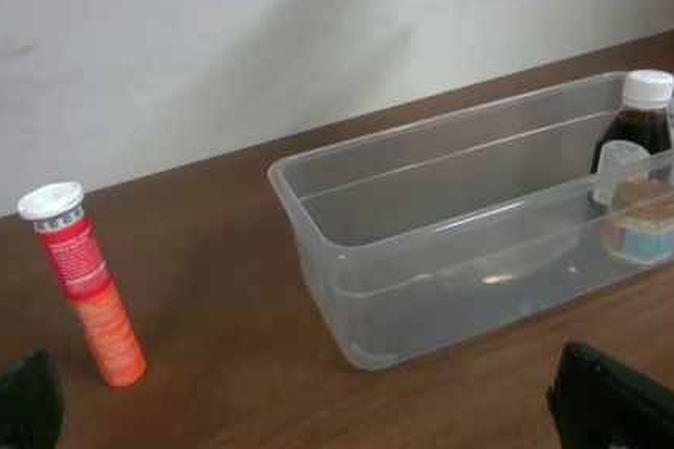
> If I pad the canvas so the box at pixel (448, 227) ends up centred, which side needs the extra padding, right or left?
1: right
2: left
1
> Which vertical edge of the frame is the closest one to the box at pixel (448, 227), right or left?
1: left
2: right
2
